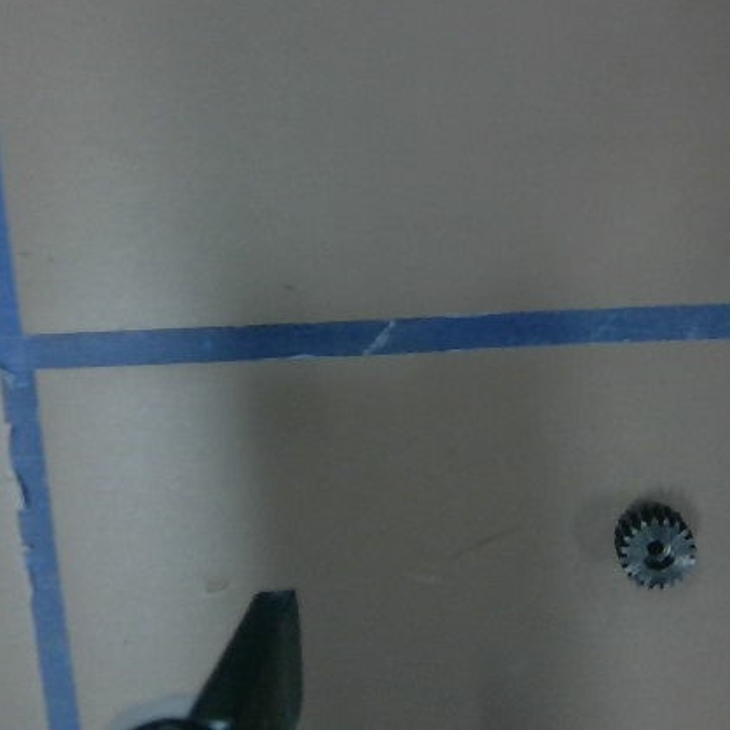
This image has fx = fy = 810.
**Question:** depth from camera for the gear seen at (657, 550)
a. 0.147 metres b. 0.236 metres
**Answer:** b. 0.236 metres

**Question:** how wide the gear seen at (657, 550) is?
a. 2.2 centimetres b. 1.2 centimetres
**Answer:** a. 2.2 centimetres

